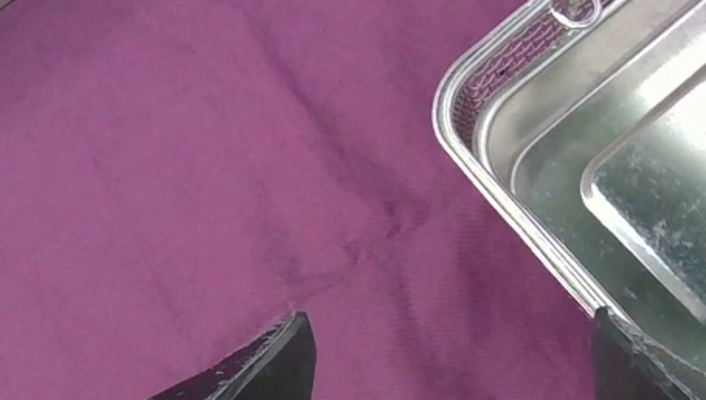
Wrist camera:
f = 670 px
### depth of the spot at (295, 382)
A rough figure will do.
About 13 cm.

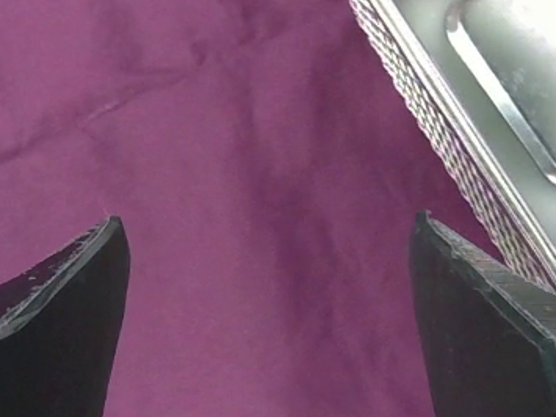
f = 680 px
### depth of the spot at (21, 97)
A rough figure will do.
About 30 cm.

